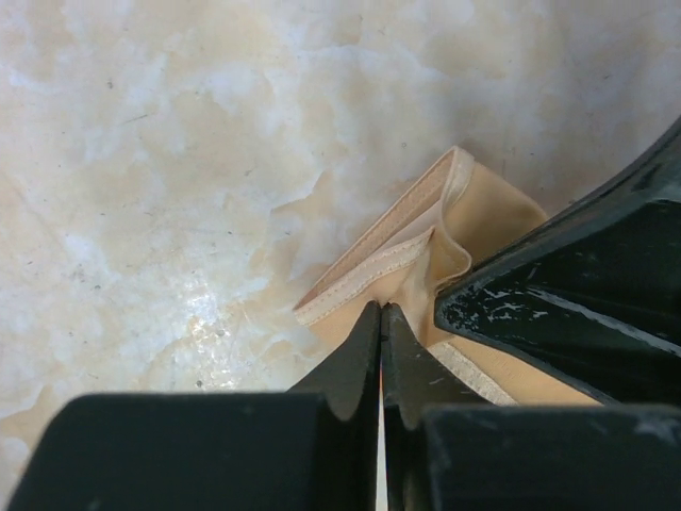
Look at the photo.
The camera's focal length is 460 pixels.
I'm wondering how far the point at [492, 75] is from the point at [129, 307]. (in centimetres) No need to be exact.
17 cm
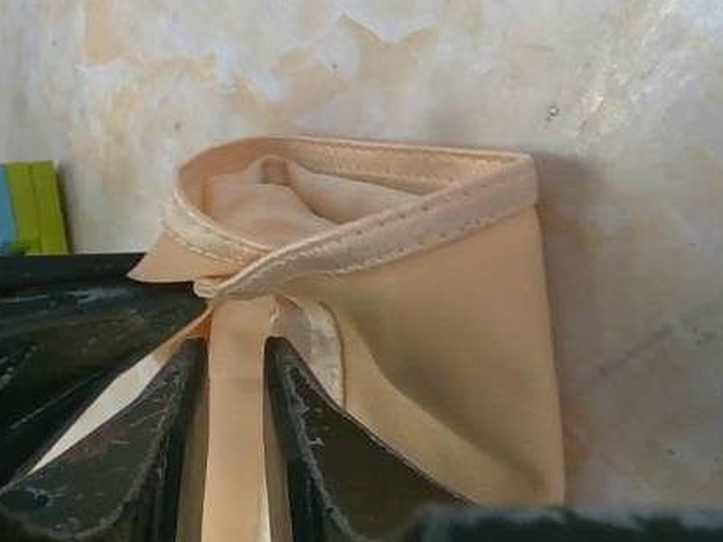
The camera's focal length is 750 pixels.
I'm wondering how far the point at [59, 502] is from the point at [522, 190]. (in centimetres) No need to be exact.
9 cm
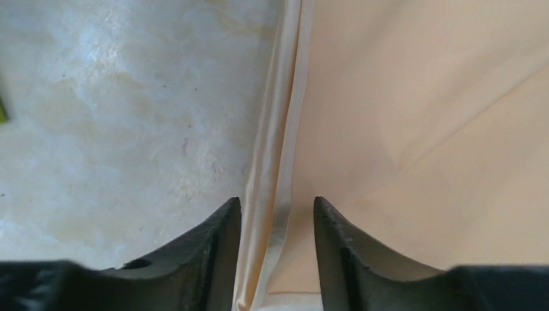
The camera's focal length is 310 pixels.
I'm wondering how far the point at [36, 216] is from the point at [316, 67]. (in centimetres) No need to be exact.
19 cm
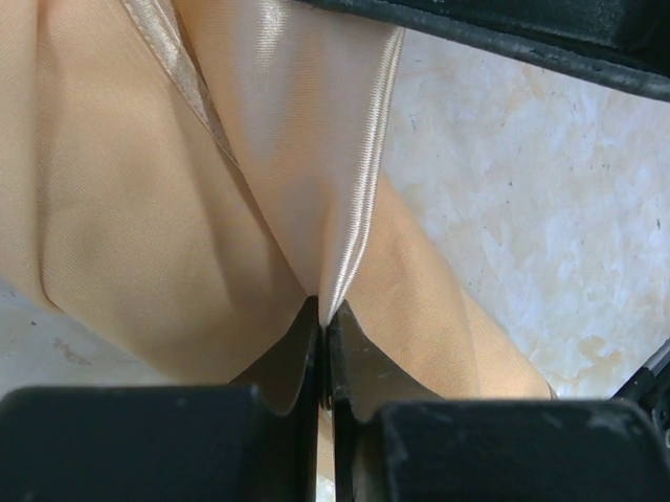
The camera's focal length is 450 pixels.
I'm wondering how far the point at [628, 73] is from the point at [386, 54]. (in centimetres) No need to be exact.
5 cm
